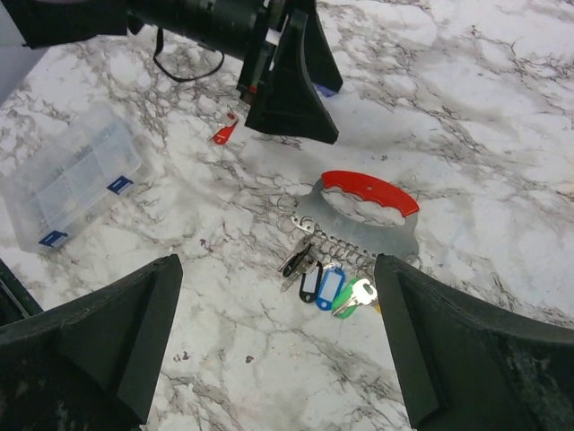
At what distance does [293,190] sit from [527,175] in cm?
25.6

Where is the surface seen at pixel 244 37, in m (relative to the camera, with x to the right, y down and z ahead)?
(-0.036, -0.143, 0.277)

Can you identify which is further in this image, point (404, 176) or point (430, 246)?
point (404, 176)

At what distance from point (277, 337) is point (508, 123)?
1.148ft

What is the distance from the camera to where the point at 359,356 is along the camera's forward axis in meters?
0.360

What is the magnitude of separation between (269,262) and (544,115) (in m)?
0.347

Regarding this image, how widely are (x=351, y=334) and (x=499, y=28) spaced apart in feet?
1.334

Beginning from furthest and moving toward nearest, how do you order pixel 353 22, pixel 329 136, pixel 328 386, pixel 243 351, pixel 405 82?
pixel 353 22, pixel 405 82, pixel 243 351, pixel 328 386, pixel 329 136

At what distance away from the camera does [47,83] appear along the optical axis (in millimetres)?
619

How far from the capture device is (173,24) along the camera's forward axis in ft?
0.908

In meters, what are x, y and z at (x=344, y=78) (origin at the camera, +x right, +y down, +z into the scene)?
(0.072, -0.183, 0.461)

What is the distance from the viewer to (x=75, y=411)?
0.255ft

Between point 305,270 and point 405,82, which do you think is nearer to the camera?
point 305,270

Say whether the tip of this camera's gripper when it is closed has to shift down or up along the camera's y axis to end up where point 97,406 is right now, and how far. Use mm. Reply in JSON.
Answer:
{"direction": "down", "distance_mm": 27}

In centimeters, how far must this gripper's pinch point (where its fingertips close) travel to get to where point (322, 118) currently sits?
19.2

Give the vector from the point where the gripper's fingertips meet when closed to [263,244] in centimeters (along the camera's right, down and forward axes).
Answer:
(-2.6, 1.2, 27.4)

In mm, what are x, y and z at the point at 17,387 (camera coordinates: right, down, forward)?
(-48, 30, 62)

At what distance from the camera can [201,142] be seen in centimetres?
49.1

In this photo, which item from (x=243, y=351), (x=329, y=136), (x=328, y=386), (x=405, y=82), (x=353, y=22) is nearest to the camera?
(x=329, y=136)

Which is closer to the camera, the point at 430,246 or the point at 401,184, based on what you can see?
the point at 430,246

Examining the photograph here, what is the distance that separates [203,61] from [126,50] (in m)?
0.160

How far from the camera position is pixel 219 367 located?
394 mm

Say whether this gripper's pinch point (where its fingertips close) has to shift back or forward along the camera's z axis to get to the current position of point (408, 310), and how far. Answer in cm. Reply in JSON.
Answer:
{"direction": "back", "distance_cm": 4.1}

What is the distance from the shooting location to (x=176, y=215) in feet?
1.533

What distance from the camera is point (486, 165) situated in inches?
15.02

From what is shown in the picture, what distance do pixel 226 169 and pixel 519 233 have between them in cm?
34.7

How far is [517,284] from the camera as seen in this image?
1.119ft
